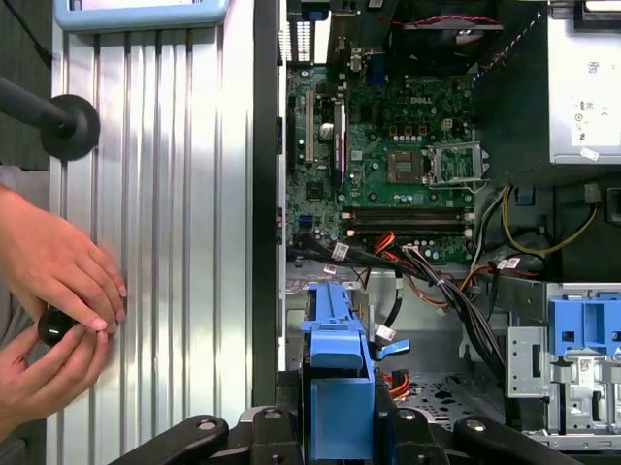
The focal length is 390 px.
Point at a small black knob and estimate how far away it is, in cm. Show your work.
Position in the image: (53, 326)
Endpoints: (40, 338), (63, 314)
Apparent span = √((63 - 40)² + (338 - 314)²) = 33 px
Real span ≈ 3.8 cm
Distance = focal length · real span / apparent span = 390 · 3.8 / 33 = 44.9 cm
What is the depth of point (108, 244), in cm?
48.7
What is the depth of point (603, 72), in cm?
34.2
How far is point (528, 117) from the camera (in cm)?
37.0
